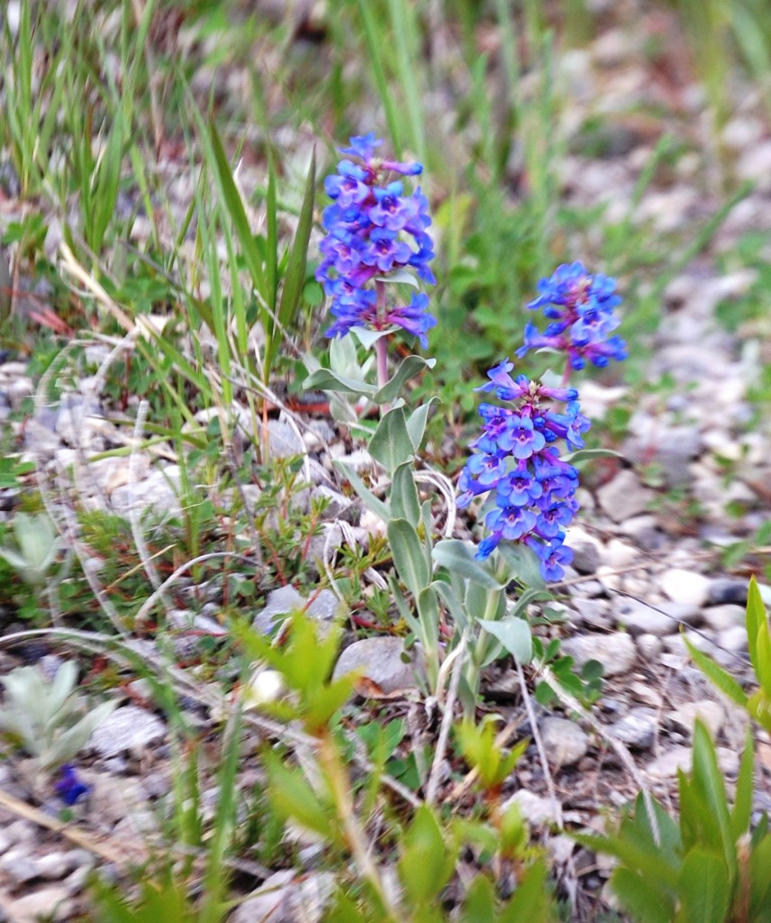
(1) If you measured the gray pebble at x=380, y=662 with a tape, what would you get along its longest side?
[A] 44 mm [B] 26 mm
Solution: B
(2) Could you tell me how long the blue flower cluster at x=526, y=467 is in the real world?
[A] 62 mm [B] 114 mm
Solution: A
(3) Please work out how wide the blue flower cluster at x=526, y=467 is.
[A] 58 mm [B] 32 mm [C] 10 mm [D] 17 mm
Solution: B
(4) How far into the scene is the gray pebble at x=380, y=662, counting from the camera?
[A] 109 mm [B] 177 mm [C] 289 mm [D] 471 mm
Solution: D
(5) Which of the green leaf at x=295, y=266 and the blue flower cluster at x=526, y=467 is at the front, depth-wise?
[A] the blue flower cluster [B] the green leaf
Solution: A
